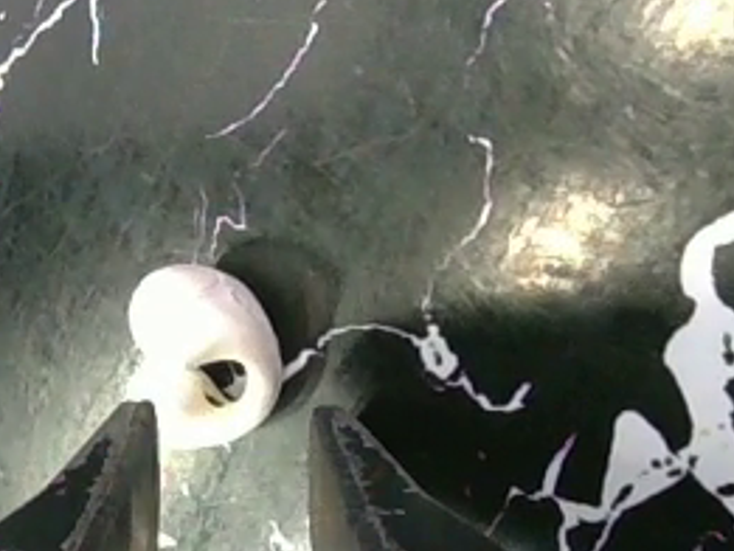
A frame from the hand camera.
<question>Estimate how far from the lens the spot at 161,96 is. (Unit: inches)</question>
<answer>About 6in from the camera.</answer>
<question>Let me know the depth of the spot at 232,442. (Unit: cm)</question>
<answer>The depth is 17cm.</answer>
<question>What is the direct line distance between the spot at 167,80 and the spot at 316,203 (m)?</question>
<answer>Close to 0.03m.</answer>
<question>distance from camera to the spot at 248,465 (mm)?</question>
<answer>Its depth is about 165mm.</answer>
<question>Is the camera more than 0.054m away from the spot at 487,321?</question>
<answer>Yes.</answer>
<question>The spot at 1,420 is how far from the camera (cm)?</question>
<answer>Roughly 21cm from the viewpoint.</answer>
